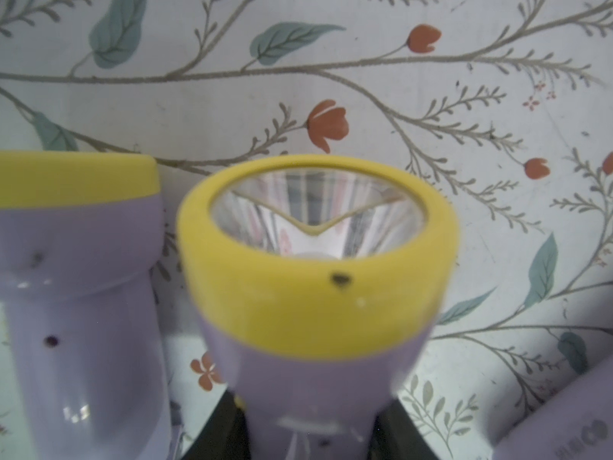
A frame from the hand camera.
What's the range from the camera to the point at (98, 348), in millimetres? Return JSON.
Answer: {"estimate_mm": 75}
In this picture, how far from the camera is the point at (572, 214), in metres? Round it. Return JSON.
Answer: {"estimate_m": 0.09}
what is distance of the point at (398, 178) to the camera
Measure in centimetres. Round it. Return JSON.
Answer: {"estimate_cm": 9}
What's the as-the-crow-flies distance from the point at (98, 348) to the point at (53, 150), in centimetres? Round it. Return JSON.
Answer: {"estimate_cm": 7}
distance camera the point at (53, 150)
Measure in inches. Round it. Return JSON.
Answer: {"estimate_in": 4}
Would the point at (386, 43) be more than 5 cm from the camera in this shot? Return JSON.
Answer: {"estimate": true}
